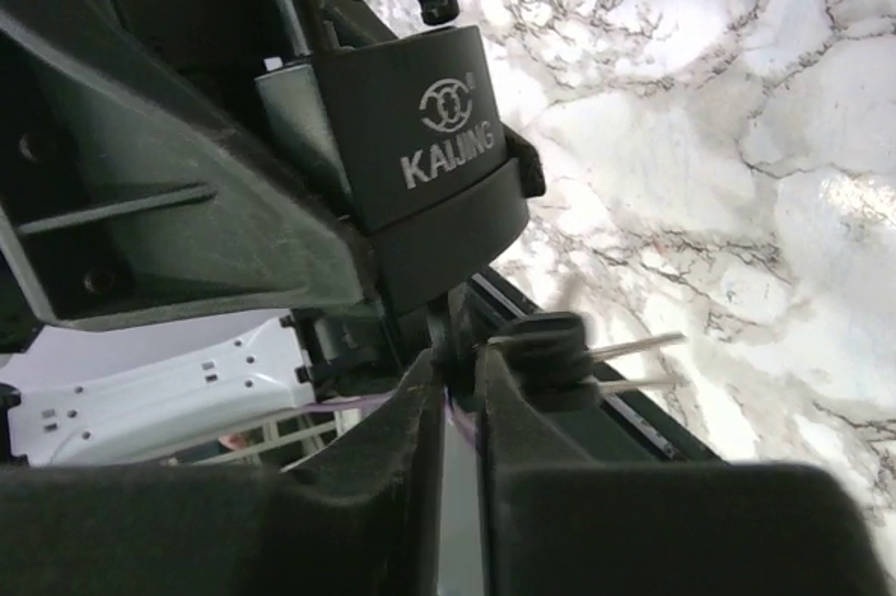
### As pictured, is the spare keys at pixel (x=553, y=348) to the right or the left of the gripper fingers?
right

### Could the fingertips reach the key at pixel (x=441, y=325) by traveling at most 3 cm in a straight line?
Yes.

